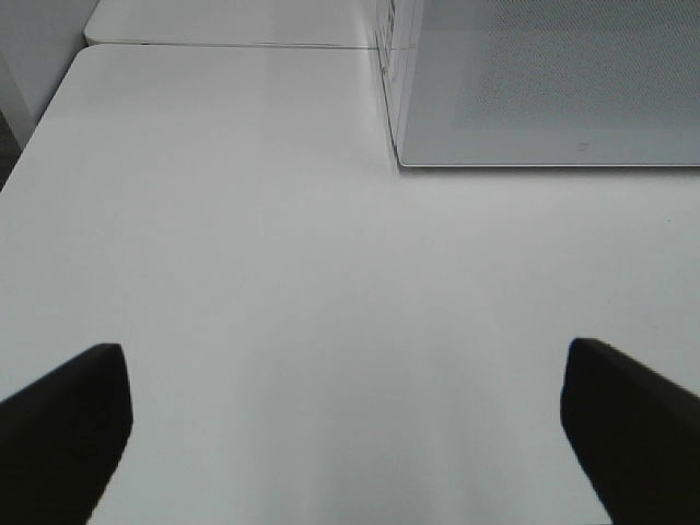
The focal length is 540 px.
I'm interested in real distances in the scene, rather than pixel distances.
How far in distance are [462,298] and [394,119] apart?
0.619ft

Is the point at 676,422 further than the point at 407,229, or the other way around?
the point at 407,229

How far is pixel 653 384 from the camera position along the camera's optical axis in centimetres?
9.6

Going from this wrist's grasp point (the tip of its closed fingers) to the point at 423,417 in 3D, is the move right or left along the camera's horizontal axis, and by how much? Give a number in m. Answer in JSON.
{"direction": "right", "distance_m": 0.050}

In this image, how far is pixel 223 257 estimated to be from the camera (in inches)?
17.53

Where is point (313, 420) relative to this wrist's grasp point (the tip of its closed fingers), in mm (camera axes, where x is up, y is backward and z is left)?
(-88, -234, 23)

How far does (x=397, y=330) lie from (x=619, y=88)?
27.8cm

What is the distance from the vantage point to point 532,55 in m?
0.430

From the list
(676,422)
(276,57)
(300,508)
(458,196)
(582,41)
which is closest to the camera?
(676,422)

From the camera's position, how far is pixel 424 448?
1.133 feet

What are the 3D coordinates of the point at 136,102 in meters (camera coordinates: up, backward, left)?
(0.147, -0.586, 0.228)

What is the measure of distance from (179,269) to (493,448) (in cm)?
26.8

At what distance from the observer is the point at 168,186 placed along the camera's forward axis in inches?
19.68

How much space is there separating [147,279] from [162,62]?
1.058ft

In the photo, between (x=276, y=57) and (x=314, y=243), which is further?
(x=276, y=57)

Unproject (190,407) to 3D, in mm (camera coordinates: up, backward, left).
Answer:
(-111, -359, 104)

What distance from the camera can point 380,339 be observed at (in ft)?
1.307

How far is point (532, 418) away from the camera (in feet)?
1.190

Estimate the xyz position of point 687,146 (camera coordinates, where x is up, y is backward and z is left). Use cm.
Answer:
(8.7, -50.9, -31.7)

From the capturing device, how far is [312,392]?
36.8cm

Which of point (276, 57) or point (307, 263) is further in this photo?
point (276, 57)

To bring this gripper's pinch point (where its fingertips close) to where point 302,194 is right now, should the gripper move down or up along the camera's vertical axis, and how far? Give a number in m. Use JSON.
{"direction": "up", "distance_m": 0.073}

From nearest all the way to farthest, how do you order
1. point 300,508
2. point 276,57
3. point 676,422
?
point 676,422 < point 300,508 < point 276,57

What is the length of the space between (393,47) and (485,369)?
1.025 ft

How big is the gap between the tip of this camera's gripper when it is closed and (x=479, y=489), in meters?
0.254

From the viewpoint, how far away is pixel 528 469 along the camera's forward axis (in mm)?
340

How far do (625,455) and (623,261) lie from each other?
1.317 feet
